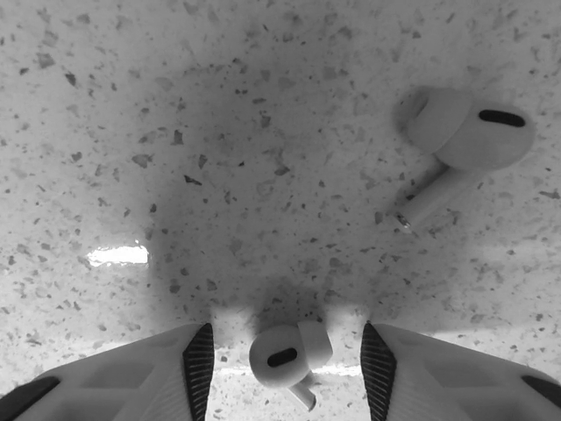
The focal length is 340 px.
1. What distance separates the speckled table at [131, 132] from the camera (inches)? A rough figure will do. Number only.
3
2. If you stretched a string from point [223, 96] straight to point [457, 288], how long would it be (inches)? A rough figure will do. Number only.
3
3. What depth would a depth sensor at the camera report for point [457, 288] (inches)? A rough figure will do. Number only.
4
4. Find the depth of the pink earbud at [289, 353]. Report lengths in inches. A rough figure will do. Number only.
3
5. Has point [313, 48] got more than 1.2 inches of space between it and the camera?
Yes
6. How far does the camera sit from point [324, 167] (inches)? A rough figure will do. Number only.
3
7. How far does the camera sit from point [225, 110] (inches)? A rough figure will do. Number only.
3
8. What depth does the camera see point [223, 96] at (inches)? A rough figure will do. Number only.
3
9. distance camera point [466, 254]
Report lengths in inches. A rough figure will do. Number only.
3
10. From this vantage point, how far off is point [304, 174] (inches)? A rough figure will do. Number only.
3
